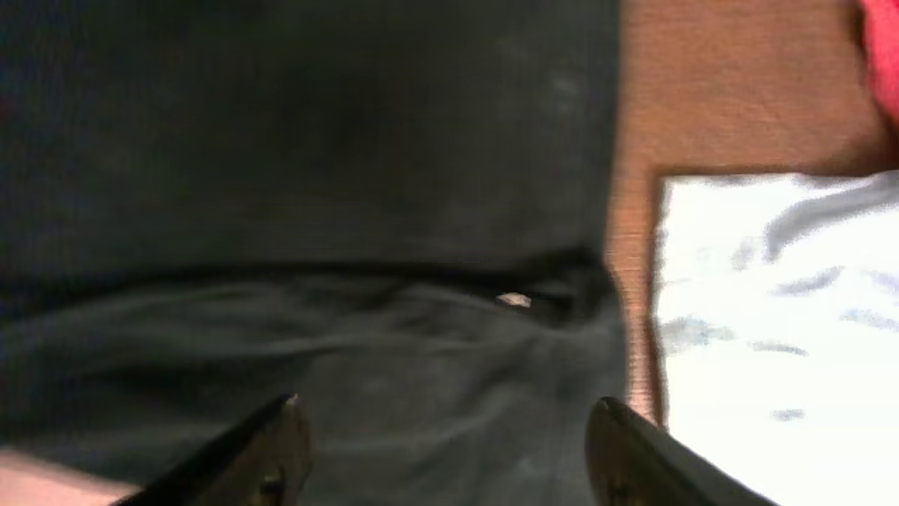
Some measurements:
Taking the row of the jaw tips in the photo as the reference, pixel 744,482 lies below it.
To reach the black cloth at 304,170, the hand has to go left.
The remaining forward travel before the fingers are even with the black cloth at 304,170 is 11 centimetres.
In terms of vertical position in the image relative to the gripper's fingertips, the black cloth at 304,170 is further up.
